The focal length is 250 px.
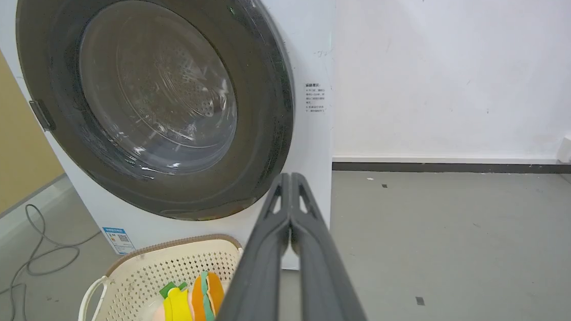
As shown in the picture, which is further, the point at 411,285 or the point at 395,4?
the point at 395,4

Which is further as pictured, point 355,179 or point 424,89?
point 355,179

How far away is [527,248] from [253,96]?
0.848 meters

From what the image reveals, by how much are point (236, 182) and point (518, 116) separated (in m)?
1.008

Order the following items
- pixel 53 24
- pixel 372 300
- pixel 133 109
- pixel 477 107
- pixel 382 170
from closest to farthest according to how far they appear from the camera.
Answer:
pixel 53 24, pixel 133 109, pixel 372 300, pixel 477 107, pixel 382 170

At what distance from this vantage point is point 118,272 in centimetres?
53.9

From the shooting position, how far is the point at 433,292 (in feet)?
1.929

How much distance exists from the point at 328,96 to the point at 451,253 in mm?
603

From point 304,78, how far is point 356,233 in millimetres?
555

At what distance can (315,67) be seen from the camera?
0.377 metres

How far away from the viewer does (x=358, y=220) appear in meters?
0.820

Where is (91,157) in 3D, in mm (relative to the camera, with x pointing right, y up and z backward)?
(-397, 6, -504)

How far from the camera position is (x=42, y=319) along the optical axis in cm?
59.3

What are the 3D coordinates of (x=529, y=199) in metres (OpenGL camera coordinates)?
(0.838, -0.135, -0.825)

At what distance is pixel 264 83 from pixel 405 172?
0.868 meters

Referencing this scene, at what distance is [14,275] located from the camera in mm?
720

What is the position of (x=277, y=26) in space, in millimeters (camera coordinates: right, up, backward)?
(-11, 190, -359)

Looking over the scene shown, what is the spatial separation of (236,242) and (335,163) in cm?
60.0

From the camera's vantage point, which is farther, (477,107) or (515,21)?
(477,107)

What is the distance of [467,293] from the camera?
22.71 inches

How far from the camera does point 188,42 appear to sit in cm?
41.1

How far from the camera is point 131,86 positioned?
1.588 feet

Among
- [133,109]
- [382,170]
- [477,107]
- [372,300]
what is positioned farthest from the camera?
[382,170]
